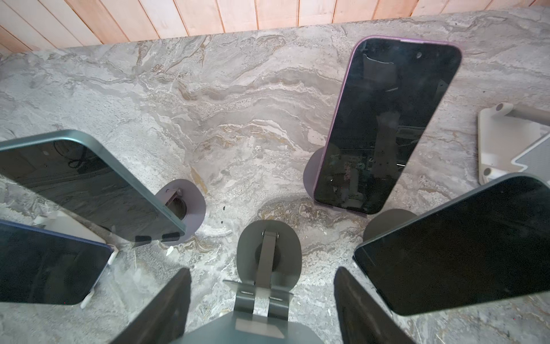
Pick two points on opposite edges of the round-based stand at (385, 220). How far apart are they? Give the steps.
Physical span: about 6.1 cm
Opposite edges: (364, 231), (408, 210)
Span in pixels = sqrt((408 - 364)^2 + (231 - 210)^2) = 49 px
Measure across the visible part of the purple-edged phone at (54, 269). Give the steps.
Physical span: about 8.1 cm
Opposite edges: (53, 304), (56, 232)
Span in pixels = sqrt((56 - 53)^2 + (304 - 232)^2) = 72 px
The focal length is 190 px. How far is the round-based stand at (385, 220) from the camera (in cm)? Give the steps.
Distance = focal length * physical span / span in pixels = 190 * 6.1 / 49 = 23.7 cm
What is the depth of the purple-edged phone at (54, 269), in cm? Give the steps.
Distance = focal length * physical span / span in pixels = 190 * 8.1 / 72 = 21.4 cm
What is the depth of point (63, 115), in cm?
36.0
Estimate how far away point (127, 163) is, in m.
0.311
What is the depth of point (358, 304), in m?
0.071
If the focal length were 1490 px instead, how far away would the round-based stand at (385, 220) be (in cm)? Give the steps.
Distance = focal length * physical span / span in pixels = 1490 * 6.1 / 49 = 185.5 cm
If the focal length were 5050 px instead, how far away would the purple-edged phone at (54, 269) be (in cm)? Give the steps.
Distance = focal length * physical span / span in pixels = 5050 * 8.1 / 72 = 568.1 cm
